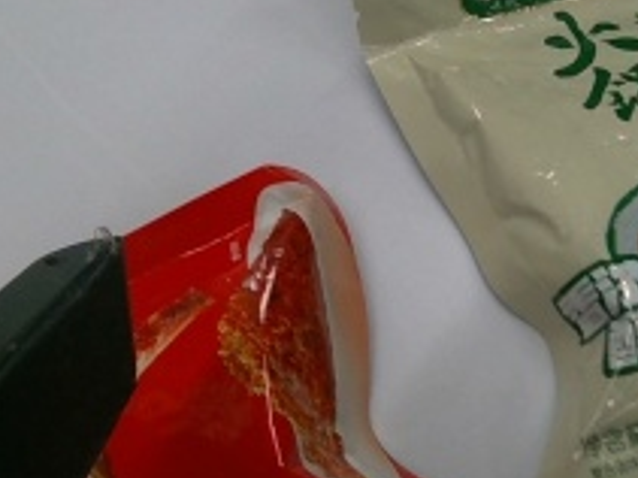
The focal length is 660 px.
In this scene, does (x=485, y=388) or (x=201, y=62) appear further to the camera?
(x=201, y=62)

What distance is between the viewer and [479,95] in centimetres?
15.6

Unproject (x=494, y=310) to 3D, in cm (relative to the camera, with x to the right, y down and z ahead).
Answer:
(3.8, 1.5, 14.1)

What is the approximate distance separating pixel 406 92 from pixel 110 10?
0.108m

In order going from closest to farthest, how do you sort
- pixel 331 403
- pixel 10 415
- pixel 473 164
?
pixel 10 415, pixel 331 403, pixel 473 164

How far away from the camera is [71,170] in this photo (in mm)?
183

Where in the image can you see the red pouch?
(297, 470)

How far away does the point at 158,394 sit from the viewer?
0.393 feet

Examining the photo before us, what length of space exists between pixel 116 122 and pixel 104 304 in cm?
11.4

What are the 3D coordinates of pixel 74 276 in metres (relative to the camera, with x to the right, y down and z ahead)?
(-0.030, 0.005, 0.082)

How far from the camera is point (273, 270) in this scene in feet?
0.426

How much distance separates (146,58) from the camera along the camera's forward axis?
0.199 m

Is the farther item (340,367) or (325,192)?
(325,192)

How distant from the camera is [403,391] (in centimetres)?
13.6

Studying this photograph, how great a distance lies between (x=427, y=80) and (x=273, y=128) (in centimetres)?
4.3

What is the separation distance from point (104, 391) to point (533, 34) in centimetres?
13.9

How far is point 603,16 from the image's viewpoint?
16.9 cm

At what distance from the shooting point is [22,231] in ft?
0.576
